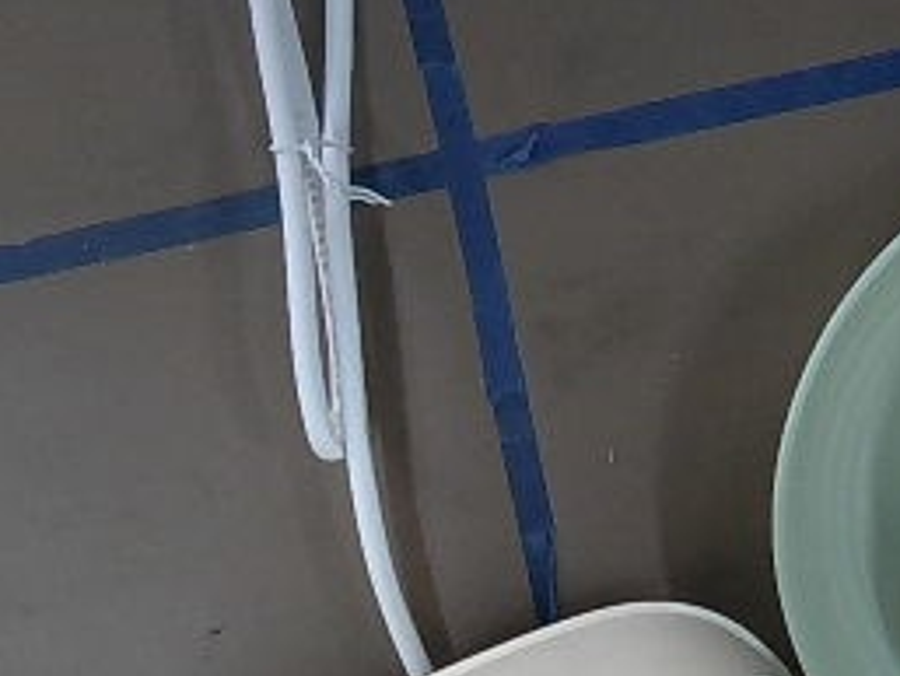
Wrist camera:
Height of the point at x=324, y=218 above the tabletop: 1.6 cm.
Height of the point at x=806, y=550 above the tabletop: 1.7 cm.
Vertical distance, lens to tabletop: 44.5 cm.
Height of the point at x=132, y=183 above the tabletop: 0.0 cm.
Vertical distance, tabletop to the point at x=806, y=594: 1.8 cm.
